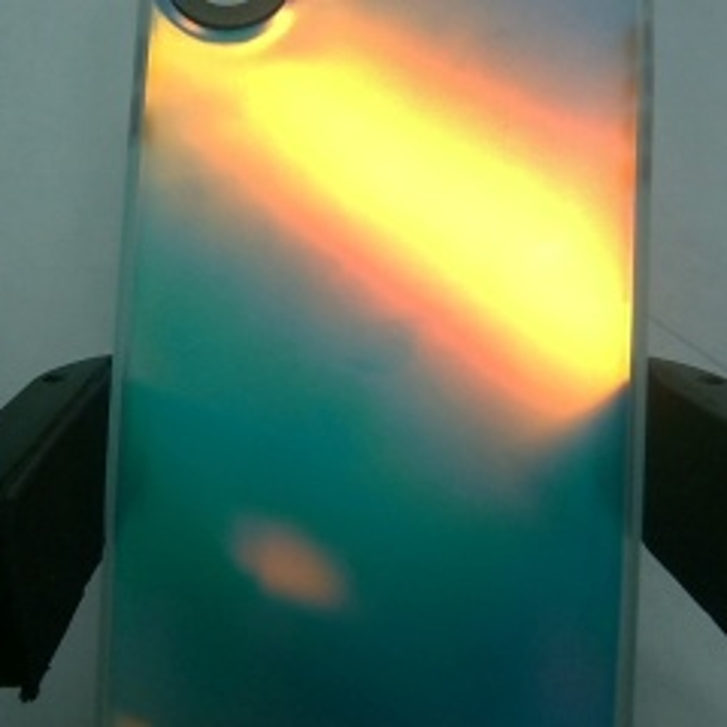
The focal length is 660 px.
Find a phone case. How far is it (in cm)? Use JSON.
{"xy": [380, 377], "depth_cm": 8.4}
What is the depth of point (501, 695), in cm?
8.2
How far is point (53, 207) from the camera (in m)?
0.134
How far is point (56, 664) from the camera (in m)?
0.101
